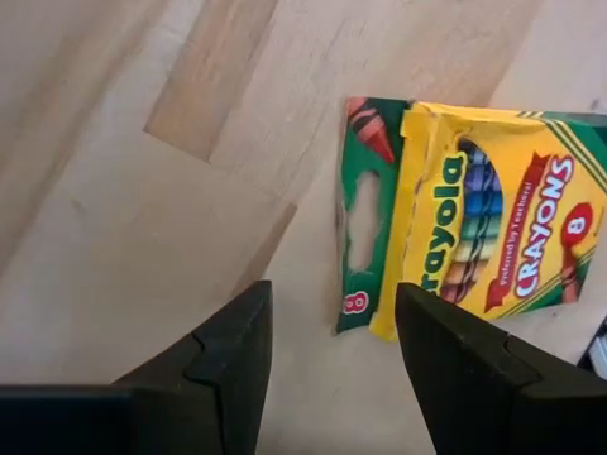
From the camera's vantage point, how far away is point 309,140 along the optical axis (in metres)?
0.11

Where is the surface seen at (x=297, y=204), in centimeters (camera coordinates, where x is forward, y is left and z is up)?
(11.1, 0.2, 0.6)

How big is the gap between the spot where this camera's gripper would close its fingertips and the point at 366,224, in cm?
2.5

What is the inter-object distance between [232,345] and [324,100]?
66 millimetres

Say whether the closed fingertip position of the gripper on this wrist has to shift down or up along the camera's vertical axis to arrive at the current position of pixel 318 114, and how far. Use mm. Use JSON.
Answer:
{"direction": "up", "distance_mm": 49}

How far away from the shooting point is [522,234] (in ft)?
0.45

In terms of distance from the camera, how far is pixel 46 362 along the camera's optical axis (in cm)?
9.5

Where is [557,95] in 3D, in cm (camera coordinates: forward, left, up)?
(14.3, -8.8, 4.6)

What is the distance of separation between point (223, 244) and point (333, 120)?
0.04 m

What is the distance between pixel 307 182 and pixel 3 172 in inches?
2.69

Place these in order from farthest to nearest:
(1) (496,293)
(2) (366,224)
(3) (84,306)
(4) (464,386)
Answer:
(1) (496,293)
(2) (366,224)
(3) (84,306)
(4) (464,386)

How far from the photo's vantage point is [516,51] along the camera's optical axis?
0.13 meters

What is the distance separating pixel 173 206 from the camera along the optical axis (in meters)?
0.10

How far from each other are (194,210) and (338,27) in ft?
0.19

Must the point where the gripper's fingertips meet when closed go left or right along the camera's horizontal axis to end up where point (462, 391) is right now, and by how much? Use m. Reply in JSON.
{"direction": "right", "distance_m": 0.019}

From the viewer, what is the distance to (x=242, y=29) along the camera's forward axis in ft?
0.30

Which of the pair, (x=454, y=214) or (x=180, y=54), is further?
(x=454, y=214)

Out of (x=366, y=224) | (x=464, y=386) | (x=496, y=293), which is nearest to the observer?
(x=464, y=386)

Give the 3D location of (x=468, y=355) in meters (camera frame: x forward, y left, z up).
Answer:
(0.067, -0.027, -0.021)

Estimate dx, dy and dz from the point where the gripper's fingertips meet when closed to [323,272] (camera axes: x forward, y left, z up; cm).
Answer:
(1.2, 0.2, 0.7)

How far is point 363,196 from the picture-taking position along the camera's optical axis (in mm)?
116

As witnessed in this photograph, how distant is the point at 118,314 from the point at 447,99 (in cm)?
10.9

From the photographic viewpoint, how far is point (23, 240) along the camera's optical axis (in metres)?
0.09

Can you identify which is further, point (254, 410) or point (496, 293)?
point (496, 293)

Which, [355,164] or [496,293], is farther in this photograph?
[496,293]

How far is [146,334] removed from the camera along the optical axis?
0.10 metres

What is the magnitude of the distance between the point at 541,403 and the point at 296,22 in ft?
0.29
